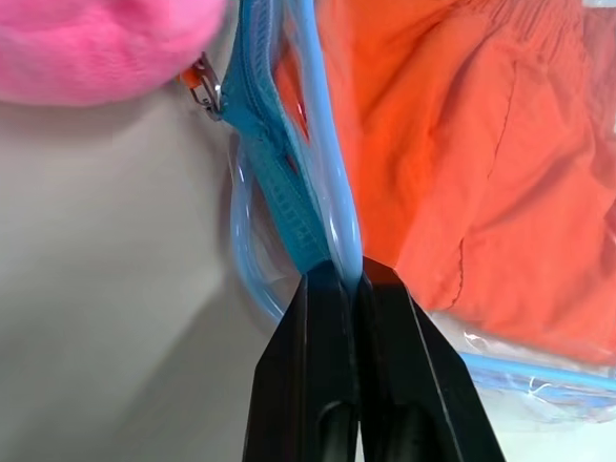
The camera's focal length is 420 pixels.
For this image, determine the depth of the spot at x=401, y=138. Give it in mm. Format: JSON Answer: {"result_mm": 129}
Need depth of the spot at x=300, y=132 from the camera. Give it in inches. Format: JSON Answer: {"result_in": 3.7}
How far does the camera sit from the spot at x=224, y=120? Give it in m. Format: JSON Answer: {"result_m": 0.106}
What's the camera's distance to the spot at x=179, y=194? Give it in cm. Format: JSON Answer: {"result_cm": 11.1}
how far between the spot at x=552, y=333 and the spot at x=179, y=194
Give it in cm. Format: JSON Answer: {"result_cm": 14.8}
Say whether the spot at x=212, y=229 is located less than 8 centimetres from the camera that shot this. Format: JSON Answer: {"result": false}
